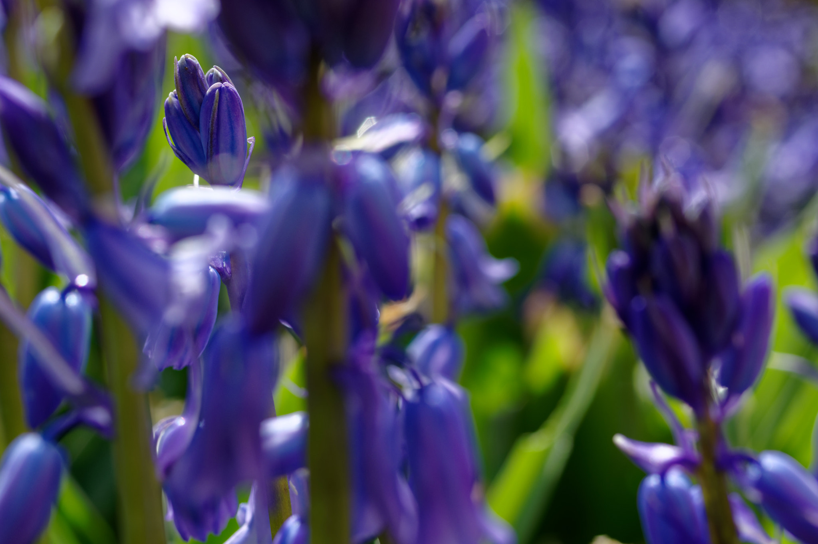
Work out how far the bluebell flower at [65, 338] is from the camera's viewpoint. I'd say 4.9 inches.
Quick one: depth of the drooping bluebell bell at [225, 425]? Somewhere near 3.8 inches.
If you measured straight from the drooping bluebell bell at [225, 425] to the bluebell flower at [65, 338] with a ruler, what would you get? Estimated: 1.4 inches.
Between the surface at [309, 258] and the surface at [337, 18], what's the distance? It comes to 0.8 inches.
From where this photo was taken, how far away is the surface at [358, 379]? Its depth is about 4.0 inches.
